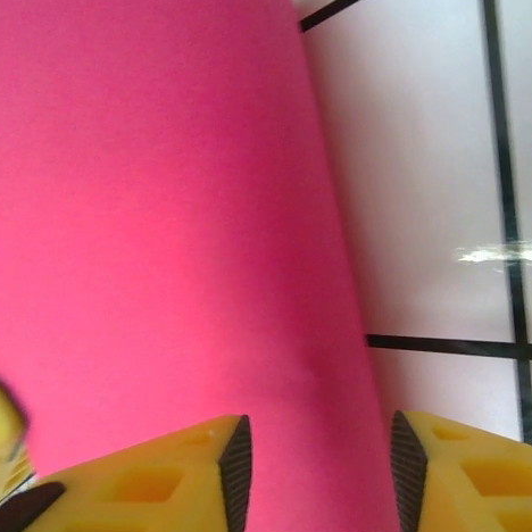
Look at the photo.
Query: Which way, up or down in the wrist camera picture, should the jaws move so they point straight at the pink paper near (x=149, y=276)?
Result: up
Query: How far to the side of the end effector does the pink paper lie? I need it in cm. Digits only. Count right as positive.
Result: -4.1
Query: What's the along-axis gap between the gripper tips and the pink paper? I need it in cm. Digits only.
Result: 2.6
